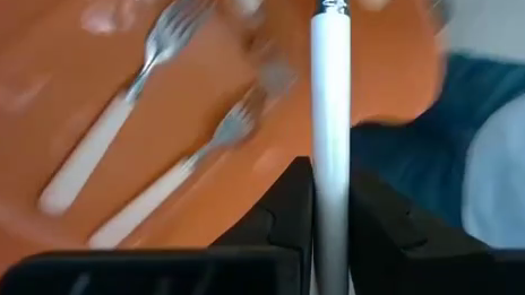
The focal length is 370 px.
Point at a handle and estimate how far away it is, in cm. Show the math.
Pixel: (60, 191)
Opposite edges: (45, 213), (127, 101)
Span in pixels = sqrt((127 - 45)^2 + (213 - 101)^2) = 139 px
Real span: about 9.2 cm
Depth = focal length * real span / span in pixels = 370 * 9.2 / 139 = 24.5 cm
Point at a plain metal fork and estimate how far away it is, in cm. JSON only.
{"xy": [187, 14], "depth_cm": 25.7}
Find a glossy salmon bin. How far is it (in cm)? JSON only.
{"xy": [35, 46], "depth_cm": 21.6}
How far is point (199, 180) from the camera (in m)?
0.292
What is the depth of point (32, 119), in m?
0.225
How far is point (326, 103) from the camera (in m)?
0.085
